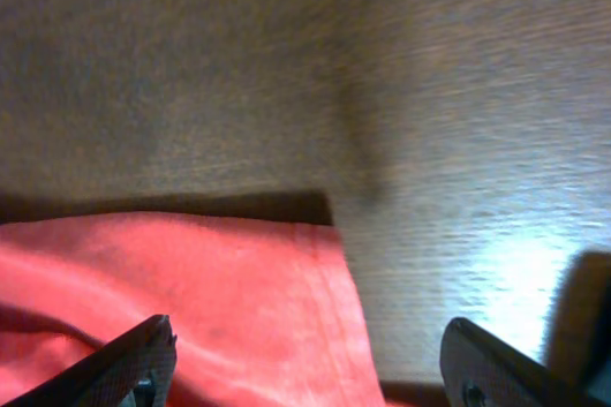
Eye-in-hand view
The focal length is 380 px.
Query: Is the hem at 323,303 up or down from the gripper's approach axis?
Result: down
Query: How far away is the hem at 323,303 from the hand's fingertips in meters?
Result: 0.047
